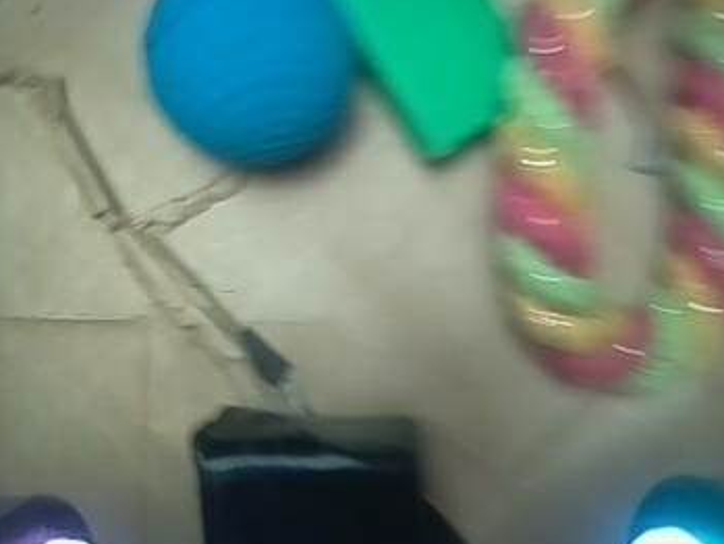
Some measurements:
Q1. Say the depth of the blue ball.
A1. Close to 12.8 centimetres.

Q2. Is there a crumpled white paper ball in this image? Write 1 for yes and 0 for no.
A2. 0

